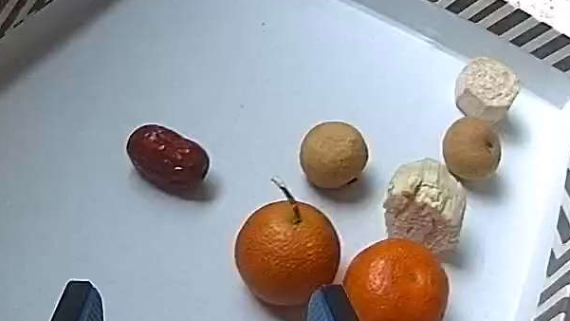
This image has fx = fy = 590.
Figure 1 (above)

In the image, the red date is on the left.
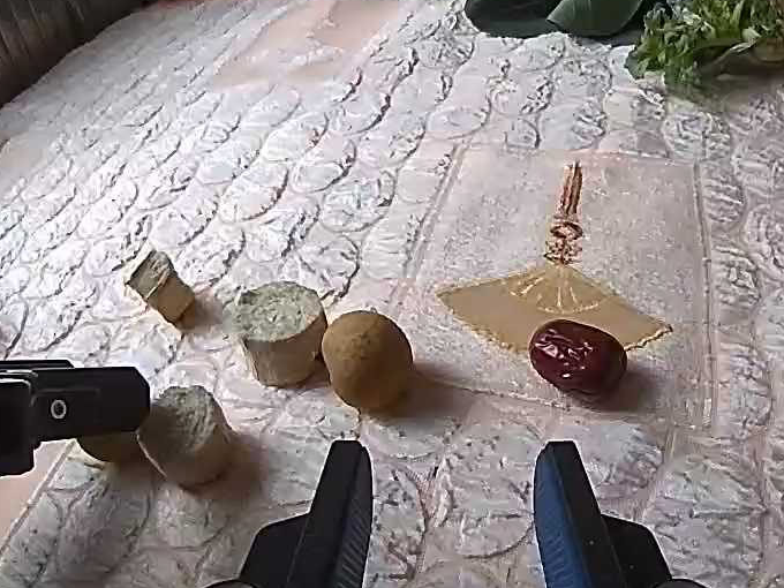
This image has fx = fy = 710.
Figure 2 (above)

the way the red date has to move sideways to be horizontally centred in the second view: left.
